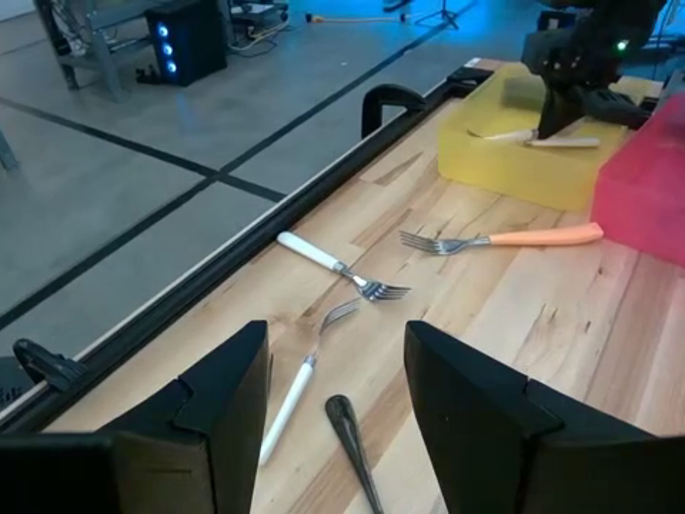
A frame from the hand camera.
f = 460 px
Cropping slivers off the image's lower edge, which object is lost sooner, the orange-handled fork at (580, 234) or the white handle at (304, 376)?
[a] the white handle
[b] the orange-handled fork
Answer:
a
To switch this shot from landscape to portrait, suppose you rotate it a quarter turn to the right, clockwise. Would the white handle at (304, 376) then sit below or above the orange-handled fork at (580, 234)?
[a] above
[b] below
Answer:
a
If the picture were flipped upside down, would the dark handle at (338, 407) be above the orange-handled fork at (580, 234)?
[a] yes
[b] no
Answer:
a
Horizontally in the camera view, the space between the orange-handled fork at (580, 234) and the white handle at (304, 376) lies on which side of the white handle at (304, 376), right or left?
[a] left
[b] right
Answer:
b
